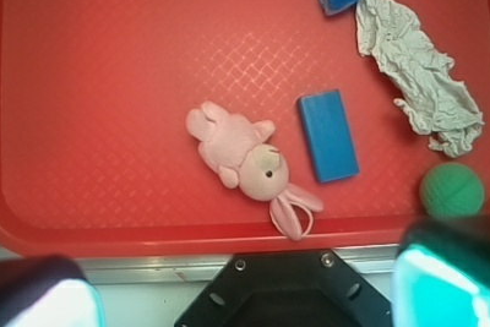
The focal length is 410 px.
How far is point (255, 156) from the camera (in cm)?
26.4
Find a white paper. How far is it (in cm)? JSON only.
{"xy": [417, 71], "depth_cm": 27.6}
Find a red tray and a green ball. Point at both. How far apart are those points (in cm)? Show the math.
Red tray: at (102, 21), depth ≈ 28.9 cm
Green ball: at (451, 190), depth ≈ 26.9 cm
Offset in the image plane ≈ 27.1 cm
Depth offset = 28.9 - 26.9 = 2.0 cm
Straight-line distance = √(offset in the image plane² + depth offset²) = √(27.1² + 2.0²) = 27.2 cm
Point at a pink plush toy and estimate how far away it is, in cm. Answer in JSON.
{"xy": [243, 158], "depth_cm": 26.5}
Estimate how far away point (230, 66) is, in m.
0.291
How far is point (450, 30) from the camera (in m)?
0.303
